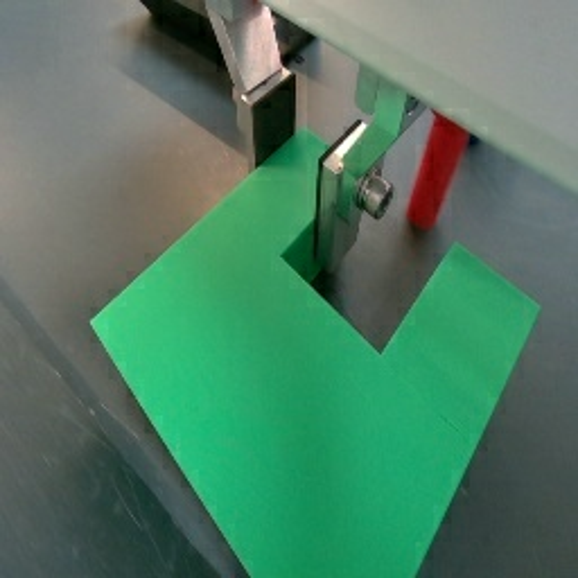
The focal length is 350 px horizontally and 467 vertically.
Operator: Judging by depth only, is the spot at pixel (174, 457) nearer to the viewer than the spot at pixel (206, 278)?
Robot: Yes.
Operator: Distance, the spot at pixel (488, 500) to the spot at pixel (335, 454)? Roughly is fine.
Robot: About 62 millimetres.
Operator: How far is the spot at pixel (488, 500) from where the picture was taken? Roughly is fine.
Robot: About 118 millimetres.
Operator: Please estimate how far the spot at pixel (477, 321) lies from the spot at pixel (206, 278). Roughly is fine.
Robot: About 91 millimetres.
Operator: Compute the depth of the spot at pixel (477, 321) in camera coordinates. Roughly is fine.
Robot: About 114 millimetres.
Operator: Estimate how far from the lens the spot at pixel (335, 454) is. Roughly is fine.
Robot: About 97 millimetres.
